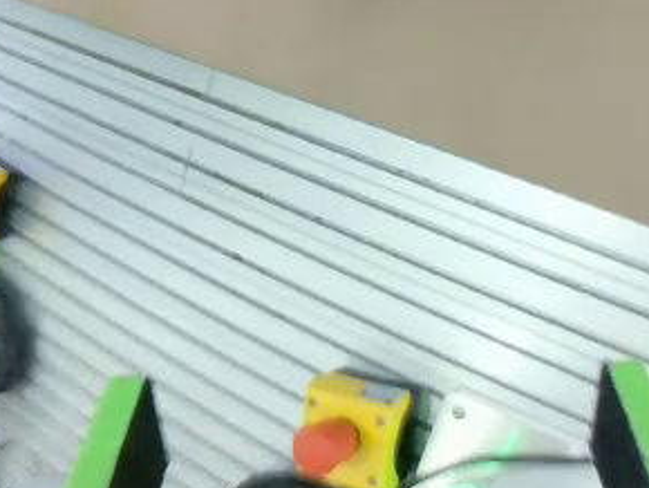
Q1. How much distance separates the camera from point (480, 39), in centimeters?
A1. Around 43.2 centimetres

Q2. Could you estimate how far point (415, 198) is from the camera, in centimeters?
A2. Around 60.9 centimetres

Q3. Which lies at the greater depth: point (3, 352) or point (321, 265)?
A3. Point (3, 352)

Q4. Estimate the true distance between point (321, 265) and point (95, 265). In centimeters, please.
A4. Around 26.3 centimetres

